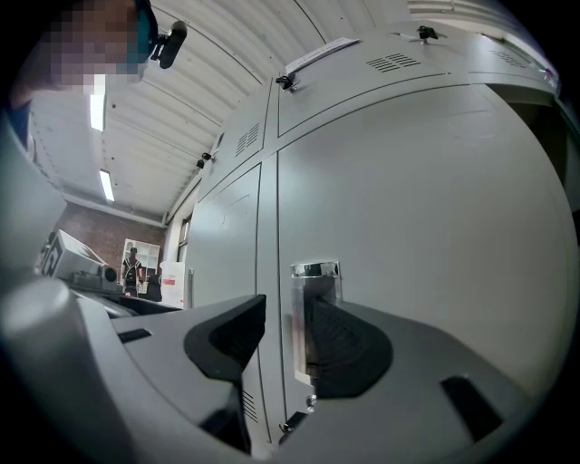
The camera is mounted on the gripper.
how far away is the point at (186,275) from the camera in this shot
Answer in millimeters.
Somewhere near 285 mm.
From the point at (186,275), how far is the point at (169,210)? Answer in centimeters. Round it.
436 cm or so.
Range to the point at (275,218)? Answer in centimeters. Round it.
Approximately 14 cm.
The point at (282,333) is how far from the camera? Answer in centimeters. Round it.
10 cm, roughly.
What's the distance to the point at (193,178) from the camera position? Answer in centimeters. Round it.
Depth: 199 cm.
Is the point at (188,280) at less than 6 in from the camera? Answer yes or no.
no
